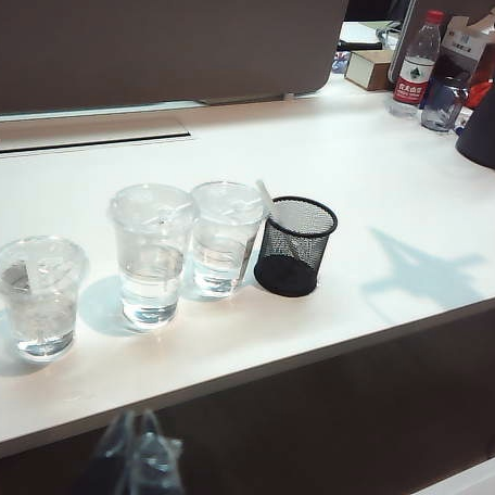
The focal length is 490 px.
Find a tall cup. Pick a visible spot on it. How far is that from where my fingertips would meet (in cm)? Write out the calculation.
Where the fingertips would meet: pixel (136, 433), depth ≈ 9.5 cm
Tall cup: pixel (152, 215), depth ≈ 49.6 cm
Ahead = object depth - fingertip depth = 49.6 - 9.5 = 40.1 cm
Right of the fingertips ≈ -2.4 cm
Down from the fingertips ≈ -5.8 cm
Distance = √(ahead² + right² + down²) = √(40.1² + (-2.4)² + (-5.8)²) = 40.6 cm
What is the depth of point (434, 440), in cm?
134.1
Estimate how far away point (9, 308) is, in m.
0.476
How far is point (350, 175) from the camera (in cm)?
92.1
